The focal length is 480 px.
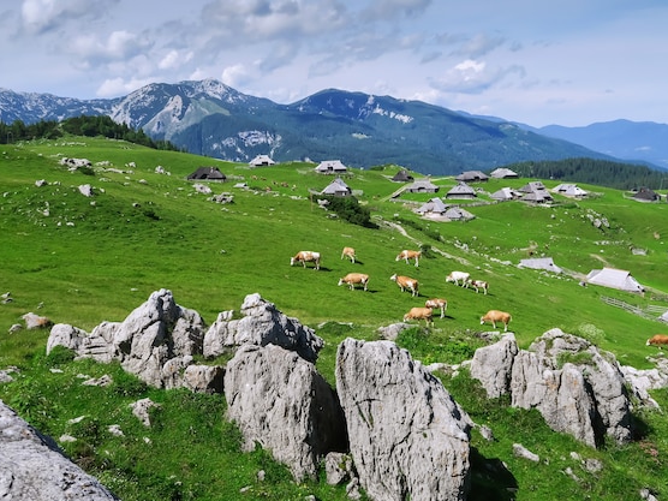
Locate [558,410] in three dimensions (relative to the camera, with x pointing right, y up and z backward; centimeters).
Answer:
(1054, -754, -2285)

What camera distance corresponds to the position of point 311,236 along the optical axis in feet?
224

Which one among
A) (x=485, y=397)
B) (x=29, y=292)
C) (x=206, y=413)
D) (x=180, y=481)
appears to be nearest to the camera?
(x=180, y=481)

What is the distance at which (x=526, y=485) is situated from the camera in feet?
62.9

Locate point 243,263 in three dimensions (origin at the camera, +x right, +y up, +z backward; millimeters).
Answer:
(-10094, -1477, -52662)

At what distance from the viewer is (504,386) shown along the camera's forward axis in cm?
2437

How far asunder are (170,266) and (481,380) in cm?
3419

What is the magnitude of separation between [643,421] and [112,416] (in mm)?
26529

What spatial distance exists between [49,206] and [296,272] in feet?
103

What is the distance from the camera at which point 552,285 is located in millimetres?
76623

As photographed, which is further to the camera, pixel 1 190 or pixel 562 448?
pixel 1 190

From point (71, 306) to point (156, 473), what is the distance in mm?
23020

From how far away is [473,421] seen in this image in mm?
23046

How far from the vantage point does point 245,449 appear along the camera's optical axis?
61.0ft

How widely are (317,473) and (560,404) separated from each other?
12356mm

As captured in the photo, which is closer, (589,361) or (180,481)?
(180,481)

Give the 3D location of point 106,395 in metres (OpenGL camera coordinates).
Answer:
(-10.20, -6.51, -21.03)

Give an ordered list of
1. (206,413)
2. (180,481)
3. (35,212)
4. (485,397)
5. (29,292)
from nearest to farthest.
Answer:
(180,481) < (206,413) < (485,397) < (29,292) < (35,212)

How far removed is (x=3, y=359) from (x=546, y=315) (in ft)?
164

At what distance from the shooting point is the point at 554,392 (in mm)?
23110

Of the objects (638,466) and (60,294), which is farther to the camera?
(60,294)

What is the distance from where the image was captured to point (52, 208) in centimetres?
5649

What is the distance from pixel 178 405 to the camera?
2030 cm
